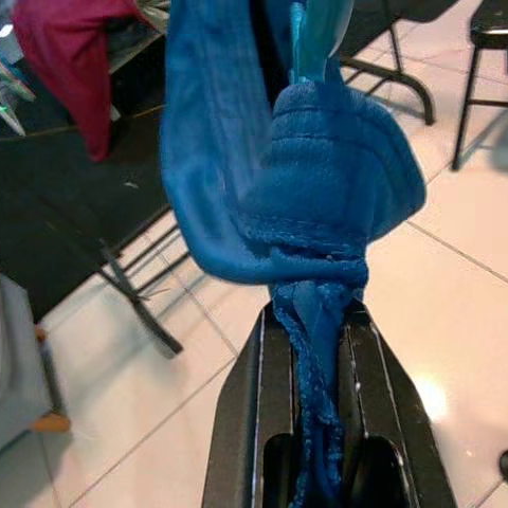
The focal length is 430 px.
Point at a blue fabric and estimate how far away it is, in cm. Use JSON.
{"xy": [283, 193], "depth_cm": 9.3}
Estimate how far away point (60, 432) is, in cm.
101.1
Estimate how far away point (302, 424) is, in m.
0.07
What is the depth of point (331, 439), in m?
0.07
